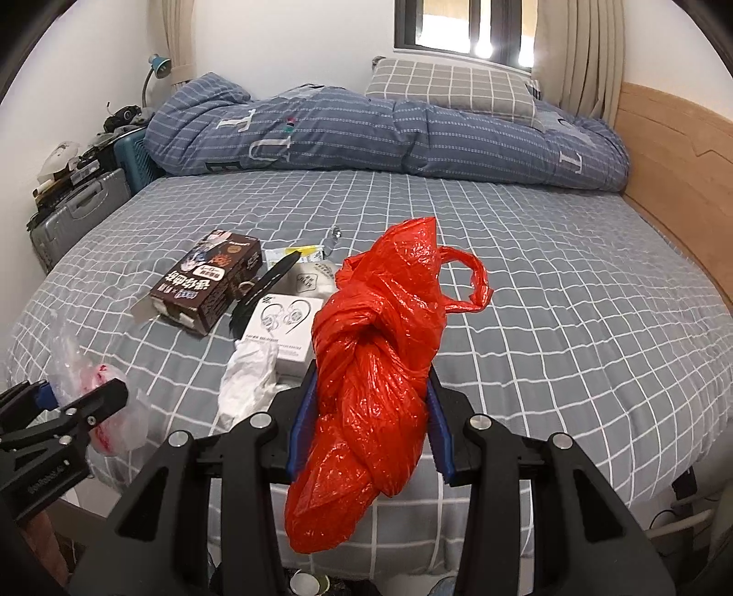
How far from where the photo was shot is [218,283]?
0.293 metres

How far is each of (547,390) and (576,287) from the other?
0.733ft

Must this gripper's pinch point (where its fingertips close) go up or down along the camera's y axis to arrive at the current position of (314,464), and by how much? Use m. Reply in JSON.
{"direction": "down", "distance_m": 0.020}

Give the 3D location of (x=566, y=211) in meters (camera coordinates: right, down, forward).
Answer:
(0.569, -0.258, 0.664)

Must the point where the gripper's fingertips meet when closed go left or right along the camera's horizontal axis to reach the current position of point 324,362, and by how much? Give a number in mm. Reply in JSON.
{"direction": "left", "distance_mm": 18}

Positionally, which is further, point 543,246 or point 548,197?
point 548,197

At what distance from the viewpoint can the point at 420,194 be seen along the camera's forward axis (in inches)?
25.83

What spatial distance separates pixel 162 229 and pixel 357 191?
1.588ft

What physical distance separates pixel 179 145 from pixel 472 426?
116.9 centimetres

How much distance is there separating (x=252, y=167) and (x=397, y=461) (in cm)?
95.1

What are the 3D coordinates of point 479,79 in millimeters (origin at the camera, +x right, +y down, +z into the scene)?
(388, -802, 747)

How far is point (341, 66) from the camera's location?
0.906 metres

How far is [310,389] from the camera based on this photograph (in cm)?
9.1

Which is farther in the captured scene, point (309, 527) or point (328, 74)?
point (328, 74)

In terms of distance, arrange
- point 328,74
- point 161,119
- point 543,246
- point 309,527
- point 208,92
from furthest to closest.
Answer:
point 328,74 → point 208,92 → point 161,119 → point 543,246 → point 309,527

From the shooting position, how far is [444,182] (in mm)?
734

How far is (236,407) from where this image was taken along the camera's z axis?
20.5cm

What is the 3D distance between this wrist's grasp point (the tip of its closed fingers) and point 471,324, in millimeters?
216

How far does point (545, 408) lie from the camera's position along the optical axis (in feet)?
0.755

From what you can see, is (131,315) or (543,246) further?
(543,246)

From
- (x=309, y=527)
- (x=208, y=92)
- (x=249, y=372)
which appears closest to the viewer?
(x=309, y=527)

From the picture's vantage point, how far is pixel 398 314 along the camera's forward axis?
96 mm

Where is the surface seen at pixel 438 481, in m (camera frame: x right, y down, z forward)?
(0.049, 0.138, 0.177)

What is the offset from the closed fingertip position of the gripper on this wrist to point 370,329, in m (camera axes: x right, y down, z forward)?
(-0.002, -0.026, -0.032)

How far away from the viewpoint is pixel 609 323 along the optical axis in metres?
0.309

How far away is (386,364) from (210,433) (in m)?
0.205

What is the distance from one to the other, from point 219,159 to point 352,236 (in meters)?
0.681
